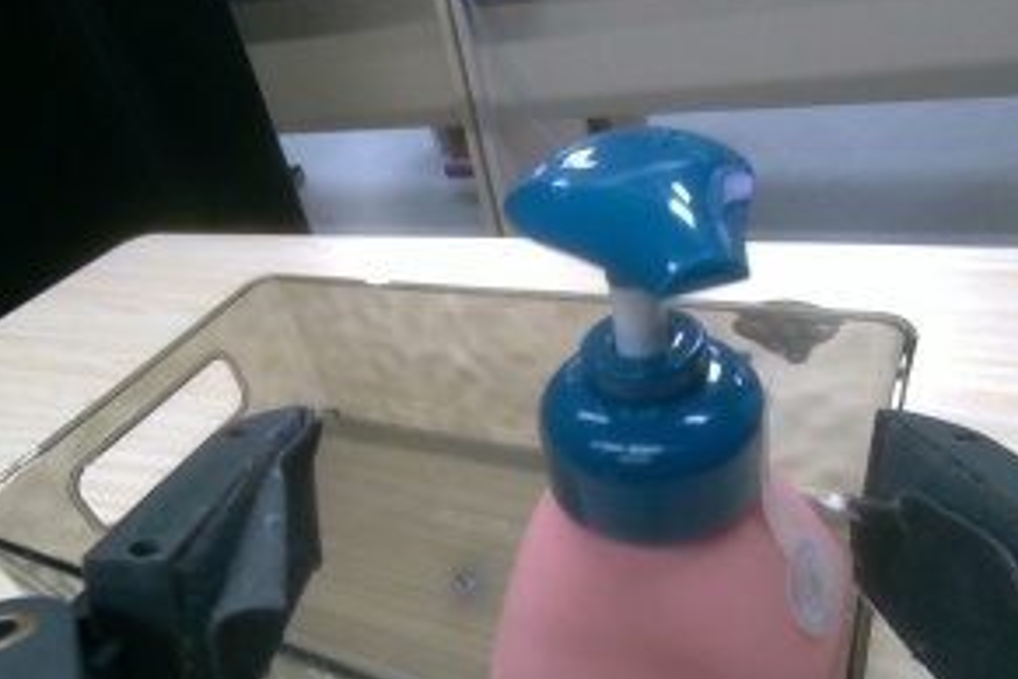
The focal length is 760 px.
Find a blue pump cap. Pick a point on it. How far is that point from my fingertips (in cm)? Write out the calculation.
Where the fingertips would meet: pixel (577, 443), depth ≈ 11.2 cm
Blue pump cap: pixel (634, 197), depth ≈ 8.6 cm
Ahead = object depth − fingertip depth = 8.6 − 11.2 = -2.6 cm
Right of the fingertips ≈ 0.5 cm
Down from the fingertips ≈ -2.9 cm
Distance = √(ahead² + right² + down²) = √((-2.6)² + 0.5² + (-2.9)²) = 3.9 cm
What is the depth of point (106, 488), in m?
0.364
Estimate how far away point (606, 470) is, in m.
0.117
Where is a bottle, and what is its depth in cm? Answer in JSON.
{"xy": [669, 659], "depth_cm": 12.4}
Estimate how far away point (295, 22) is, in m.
1.765
